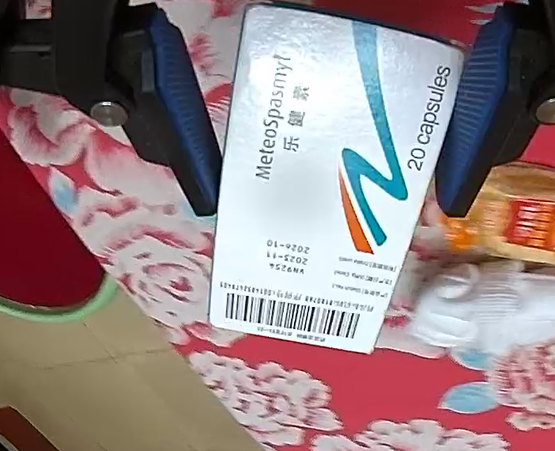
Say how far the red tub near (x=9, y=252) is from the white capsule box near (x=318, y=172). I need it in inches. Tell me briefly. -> Around 17.0 inches.
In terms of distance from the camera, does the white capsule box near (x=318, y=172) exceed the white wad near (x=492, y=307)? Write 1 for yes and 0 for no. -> 0
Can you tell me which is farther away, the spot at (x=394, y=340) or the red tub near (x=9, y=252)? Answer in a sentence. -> The red tub near (x=9, y=252) is further away.
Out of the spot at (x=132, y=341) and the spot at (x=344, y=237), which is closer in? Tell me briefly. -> the spot at (x=344, y=237)
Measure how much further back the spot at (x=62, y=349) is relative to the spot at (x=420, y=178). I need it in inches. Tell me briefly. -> Roughly 50.7 inches farther from the camera.
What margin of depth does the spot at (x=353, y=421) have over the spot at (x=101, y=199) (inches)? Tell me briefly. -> About 2.3 inches further away.
